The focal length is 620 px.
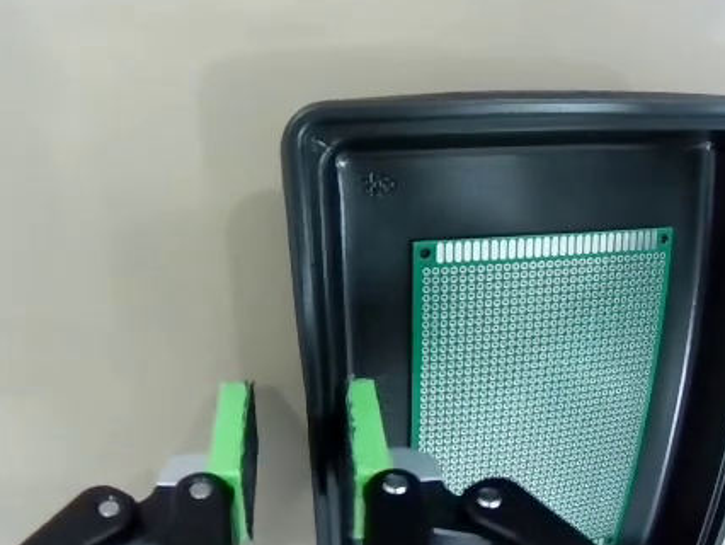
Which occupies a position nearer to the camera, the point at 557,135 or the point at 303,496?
the point at 557,135

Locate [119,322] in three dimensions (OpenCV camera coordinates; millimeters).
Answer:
(-66, 14, 159)

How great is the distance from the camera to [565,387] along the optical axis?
17.7 centimetres

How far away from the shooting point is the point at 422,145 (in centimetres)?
14.9

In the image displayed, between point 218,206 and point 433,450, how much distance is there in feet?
0.310

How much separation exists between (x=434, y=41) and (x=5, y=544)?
0.708 ft

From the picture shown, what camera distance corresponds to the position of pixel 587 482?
7.46 inches

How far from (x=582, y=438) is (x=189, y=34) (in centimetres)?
16.5

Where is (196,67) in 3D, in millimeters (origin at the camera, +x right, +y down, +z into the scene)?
(-41, -51, 142)

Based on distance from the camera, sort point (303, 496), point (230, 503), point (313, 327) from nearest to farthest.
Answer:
point (230, 503) < point (313, 327) < point (303, 496)

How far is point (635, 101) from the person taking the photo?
0.127m

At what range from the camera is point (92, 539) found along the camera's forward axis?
0.300 feet

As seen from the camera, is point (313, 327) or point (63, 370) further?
point (63, 370)

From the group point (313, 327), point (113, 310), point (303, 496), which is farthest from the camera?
point (303, 496)

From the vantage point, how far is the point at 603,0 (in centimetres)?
14.7

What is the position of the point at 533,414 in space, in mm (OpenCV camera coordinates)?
(52, 43, 179)

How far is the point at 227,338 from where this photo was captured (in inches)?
6.43

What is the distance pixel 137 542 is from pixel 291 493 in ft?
0.288

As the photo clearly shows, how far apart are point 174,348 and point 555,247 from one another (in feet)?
0.356

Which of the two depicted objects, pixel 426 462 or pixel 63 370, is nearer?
pixel 426 462

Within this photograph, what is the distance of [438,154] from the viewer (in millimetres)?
153

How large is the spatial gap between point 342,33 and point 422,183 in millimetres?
43

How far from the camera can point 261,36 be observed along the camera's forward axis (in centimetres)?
14.2
